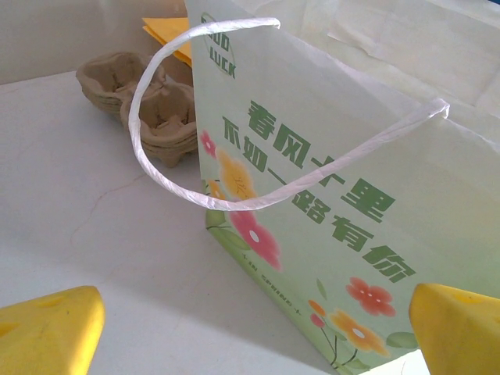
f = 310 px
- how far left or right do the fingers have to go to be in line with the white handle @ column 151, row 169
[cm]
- 3.9cm to the left
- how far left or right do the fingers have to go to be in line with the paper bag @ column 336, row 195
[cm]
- 3.9cm to the right
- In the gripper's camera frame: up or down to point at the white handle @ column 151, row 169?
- Up
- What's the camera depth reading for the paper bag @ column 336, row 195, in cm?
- About 14.6cm
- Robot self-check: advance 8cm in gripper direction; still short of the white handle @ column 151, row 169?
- No
